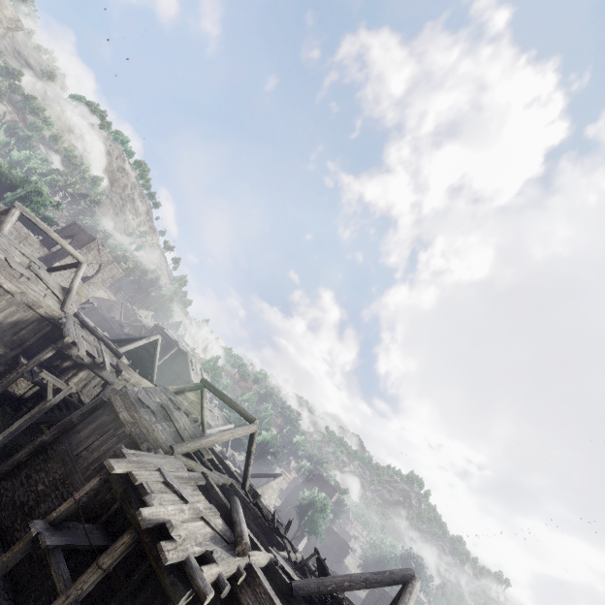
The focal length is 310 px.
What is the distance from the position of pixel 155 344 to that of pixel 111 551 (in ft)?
71.3

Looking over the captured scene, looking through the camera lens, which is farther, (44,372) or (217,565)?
(44,372)

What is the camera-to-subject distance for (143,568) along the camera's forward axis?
9784 millimetres

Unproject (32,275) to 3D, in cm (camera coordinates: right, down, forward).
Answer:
(-1571, -152, 1799)

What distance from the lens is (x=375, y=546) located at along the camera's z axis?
2704 inches

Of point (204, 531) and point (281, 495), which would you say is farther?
point (281, 495)

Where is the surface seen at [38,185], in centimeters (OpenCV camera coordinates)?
(-3087, -1357, 3616)

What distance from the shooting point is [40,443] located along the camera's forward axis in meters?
13.3

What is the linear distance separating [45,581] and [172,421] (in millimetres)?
6006

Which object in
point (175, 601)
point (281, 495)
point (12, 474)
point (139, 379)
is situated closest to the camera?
point (175, 601)

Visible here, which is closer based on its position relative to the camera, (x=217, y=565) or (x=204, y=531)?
(x=217, y=565)

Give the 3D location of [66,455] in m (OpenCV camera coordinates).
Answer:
(-9.87, 6.39, 12.92)

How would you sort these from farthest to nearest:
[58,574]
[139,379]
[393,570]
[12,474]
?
[139,379] → [12,474] → [393,570] → [58,574]

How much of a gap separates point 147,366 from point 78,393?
6.43m

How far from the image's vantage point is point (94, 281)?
3806 cm

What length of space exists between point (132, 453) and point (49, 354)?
11.0 meters

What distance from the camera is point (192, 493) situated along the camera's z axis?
420 inches

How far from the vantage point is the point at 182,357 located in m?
46.1

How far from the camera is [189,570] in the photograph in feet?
25.5

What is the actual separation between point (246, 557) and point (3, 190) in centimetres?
4494

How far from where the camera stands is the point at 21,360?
17.4 metres

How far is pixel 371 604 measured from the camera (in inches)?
1464

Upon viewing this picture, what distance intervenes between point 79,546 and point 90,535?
0.70 metres
